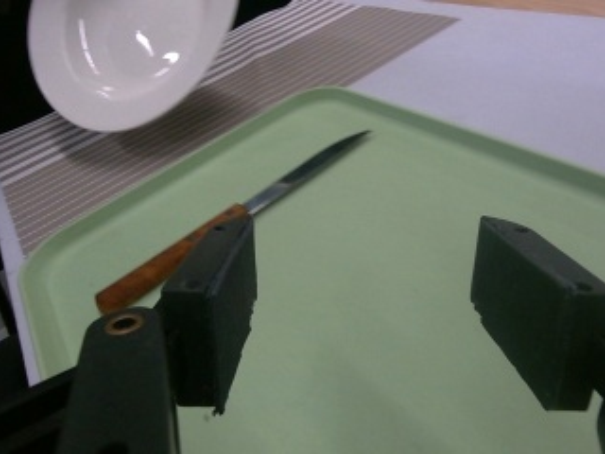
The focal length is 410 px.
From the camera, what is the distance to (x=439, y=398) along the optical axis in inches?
6.15

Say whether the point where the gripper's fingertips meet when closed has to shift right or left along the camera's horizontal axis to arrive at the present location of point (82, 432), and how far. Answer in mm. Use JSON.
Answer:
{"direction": "left", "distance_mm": 40}

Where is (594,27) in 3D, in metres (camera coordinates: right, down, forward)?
(0.252, -0.172, 0.336)

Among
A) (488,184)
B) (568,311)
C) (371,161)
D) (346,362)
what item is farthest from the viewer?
(371,161)

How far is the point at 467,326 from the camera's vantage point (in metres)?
0.17

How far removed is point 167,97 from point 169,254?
0.505 feet

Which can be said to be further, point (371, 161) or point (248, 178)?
point (248, 178)

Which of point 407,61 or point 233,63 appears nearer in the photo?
point 407,61

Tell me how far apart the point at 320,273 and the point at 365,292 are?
28mm

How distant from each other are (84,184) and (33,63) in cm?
12.6

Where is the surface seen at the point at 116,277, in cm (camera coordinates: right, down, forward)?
(-11.3, 3.1, 25.7)

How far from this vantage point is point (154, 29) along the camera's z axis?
363mm

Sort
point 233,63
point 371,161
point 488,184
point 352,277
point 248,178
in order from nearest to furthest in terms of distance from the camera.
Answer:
point 352,277, point 488,184, point 371,161, point 248,178, point 233,63

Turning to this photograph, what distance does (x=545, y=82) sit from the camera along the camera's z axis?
295 millimetres

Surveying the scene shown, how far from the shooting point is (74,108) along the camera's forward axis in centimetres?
36.2

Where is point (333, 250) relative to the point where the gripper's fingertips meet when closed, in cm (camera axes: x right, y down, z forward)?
(0.2, 0.7, 11.4)

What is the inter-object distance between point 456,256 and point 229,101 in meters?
0.29

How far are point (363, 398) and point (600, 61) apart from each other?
31.0cm

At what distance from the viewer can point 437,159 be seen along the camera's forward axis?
10.13 inches

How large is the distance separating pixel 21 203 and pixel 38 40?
5.90 inches

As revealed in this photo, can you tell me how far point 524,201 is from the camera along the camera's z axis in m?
0.21

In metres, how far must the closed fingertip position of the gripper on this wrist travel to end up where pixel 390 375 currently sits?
0.08

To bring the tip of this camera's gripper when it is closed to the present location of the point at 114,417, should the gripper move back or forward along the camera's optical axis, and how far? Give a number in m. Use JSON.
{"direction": "back", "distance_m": 0.063}

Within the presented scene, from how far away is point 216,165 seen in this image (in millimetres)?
322

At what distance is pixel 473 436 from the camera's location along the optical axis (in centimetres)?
14.4

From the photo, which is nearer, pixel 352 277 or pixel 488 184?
pixel 352 277

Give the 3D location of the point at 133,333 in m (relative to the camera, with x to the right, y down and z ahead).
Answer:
(-0.026, 0.016, 0.065)
